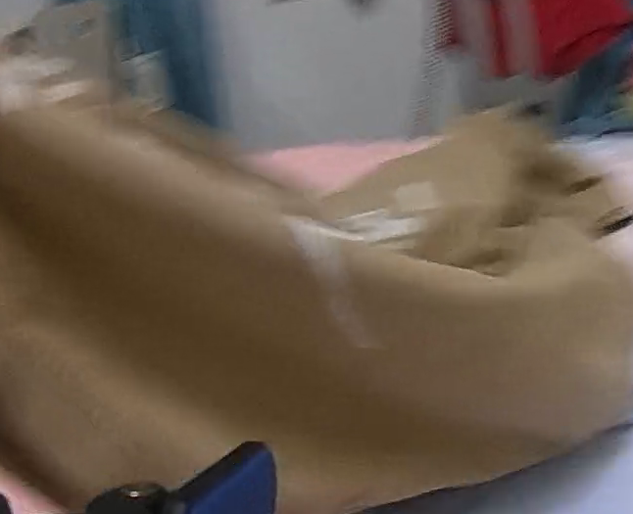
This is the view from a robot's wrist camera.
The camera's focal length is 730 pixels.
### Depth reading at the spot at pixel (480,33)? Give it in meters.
About 1.18 metres

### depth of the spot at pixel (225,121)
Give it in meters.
About 2.12 metres

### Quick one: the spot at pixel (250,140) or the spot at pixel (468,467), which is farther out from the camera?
The spot at pixel (250,140)

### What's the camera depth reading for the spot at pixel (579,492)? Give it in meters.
About 0.26 metres

